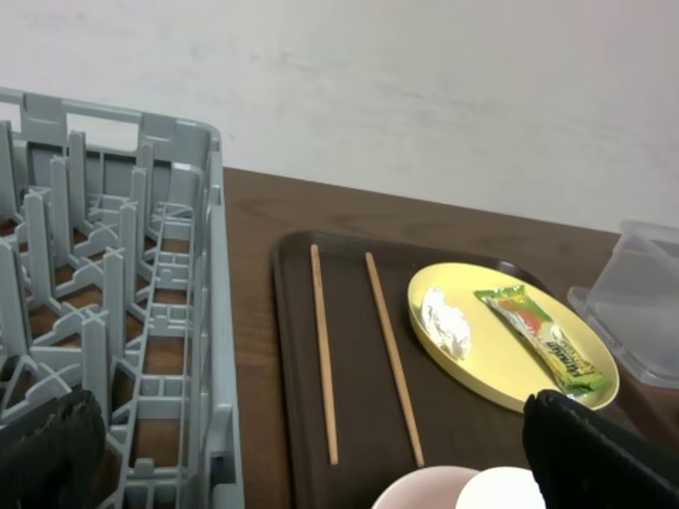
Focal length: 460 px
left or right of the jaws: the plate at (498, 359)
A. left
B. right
B
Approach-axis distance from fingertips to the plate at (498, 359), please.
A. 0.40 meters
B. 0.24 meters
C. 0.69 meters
B
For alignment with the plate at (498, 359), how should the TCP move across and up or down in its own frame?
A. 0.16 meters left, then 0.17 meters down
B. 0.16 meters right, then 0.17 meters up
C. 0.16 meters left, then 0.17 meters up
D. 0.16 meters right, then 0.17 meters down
D
